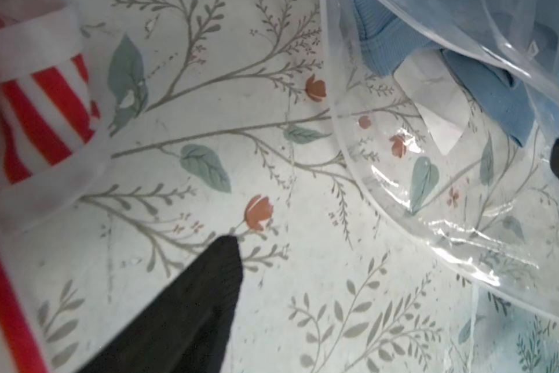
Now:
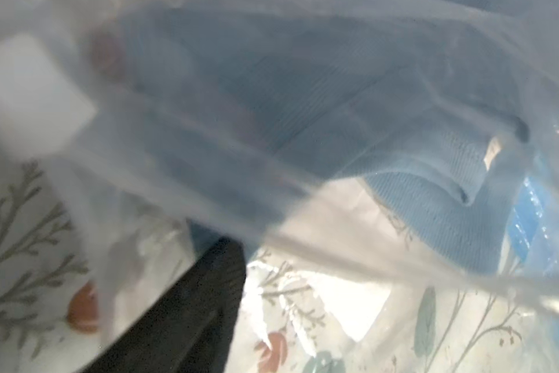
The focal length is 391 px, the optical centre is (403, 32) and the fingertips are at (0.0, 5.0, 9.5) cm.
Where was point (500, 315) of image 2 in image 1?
[539, 182]
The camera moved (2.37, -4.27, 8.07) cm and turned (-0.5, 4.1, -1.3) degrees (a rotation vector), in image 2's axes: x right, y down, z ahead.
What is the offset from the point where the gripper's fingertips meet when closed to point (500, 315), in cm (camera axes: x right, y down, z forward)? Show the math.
Match in image 1: (539, 182)
Lens distortion: small
With the camera's turn undone = (539, 182) rotated by (0.5, -4.1, 1.3) degrees = (505, 178)
Disparity in y = 178 − 315 = -137 px
Pixels from centre = 178 − 32 = 146 px
Depth = (focal length × move down − pixels from centre × move ahead) ÷ disparity = (391 × (-4.27) − 146 × 8.07) ÷ (-137) = (-1669.57 − 1178.22) ÷ (-137) = -2847.79 ÷ (-137) = 20.8 cm
Right of the camera ≈ 5.2 cm
Down from the camera ≈ 14.1 cm
Offset = (right, down, depth) − fingertips = (5.2, 14.1, 20.8) − (0.0, 5.0, 9.5) = (5.2, 9.1, 11.3) cm
Between the fingers? no
